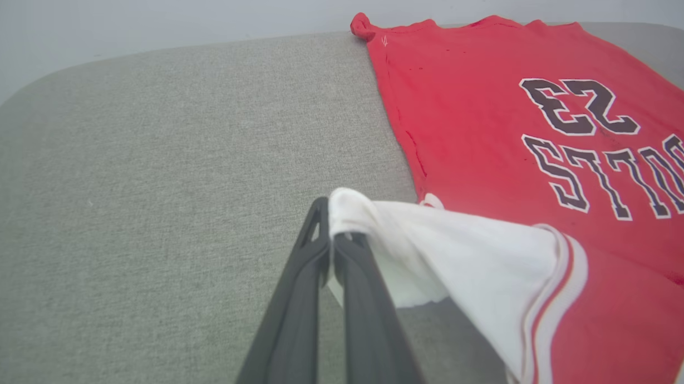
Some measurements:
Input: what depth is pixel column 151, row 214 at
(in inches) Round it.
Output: About 7 in.
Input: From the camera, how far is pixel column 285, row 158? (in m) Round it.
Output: About 0.21 m.
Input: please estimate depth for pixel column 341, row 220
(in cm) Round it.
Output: About 9 cm.
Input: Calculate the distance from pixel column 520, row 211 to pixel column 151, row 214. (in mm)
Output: About 252 mm.
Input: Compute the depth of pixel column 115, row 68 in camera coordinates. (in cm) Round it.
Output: About 32 cm.
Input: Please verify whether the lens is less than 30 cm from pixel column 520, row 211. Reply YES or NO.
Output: YES.
